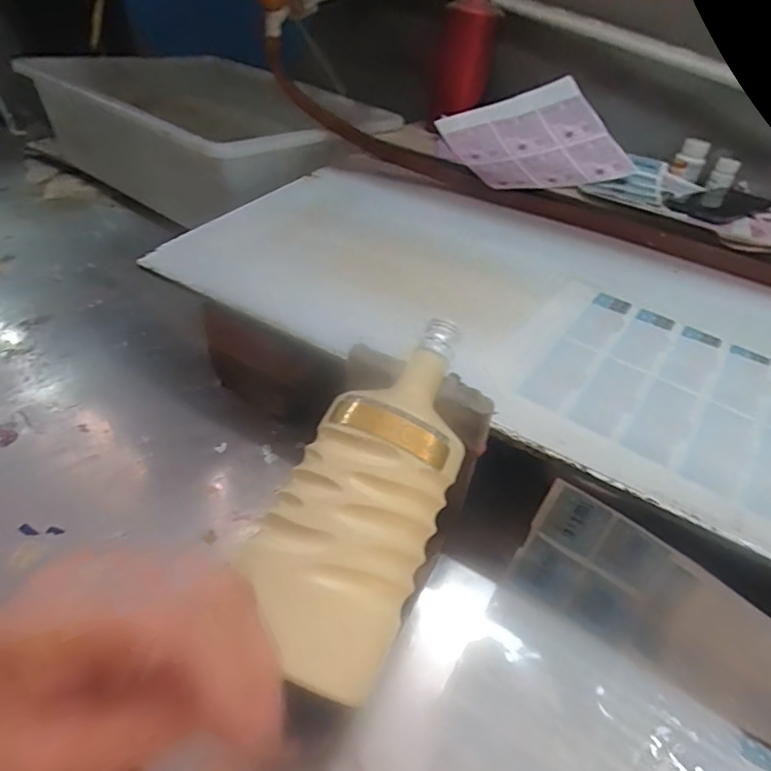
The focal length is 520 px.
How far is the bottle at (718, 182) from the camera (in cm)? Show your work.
Endpoints: (731, 157), (707, 207)
Actual size ≈ 8.1 cm
Size in pixels = √((731 − 707)² + (207 − 157)²) = 55 px
Distance from the camera = focal length × actual size / size in pixels = 520 × 8.1 / 55 = 76.6 cm
